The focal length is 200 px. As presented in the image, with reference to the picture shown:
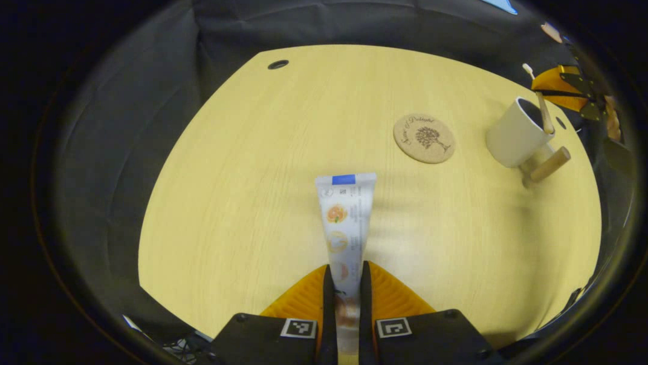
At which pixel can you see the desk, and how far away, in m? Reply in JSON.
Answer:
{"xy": [249, 164], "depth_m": 0.289}

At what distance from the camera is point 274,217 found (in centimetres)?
24.5

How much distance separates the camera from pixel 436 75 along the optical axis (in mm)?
353

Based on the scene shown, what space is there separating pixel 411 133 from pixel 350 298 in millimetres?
271

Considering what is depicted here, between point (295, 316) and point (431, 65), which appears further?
point (431, 65)

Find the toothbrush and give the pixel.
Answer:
(544, 111)

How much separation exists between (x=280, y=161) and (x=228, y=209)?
112 mm

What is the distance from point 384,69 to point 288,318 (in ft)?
1.709

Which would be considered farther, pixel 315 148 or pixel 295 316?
pixel 315 148

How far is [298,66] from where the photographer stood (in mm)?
424

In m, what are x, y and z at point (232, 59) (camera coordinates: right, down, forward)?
(-0.473, -0.676, 0.679)

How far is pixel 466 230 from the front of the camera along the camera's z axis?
0.638 ft

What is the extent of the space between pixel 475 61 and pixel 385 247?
828mm

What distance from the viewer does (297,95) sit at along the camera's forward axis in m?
0.355

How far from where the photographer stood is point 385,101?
1.043ft

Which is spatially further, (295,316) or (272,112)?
(272,112)

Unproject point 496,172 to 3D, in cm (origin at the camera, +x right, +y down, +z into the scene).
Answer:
(27.7, -2.1, 22.0)

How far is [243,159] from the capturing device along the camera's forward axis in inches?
11.65

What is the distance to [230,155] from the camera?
1.001 ft

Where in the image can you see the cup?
[512,137]

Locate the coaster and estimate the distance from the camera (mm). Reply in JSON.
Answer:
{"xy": [424, 138], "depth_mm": 267}
